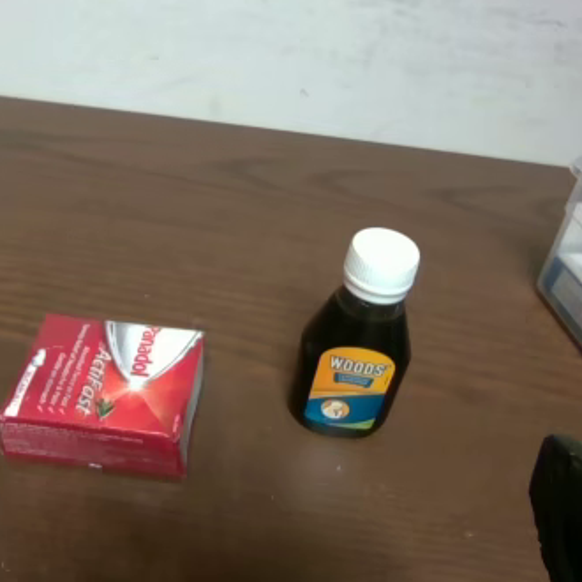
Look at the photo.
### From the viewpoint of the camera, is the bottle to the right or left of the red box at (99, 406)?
right

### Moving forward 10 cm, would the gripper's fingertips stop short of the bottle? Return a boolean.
True

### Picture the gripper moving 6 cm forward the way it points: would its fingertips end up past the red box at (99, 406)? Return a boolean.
False

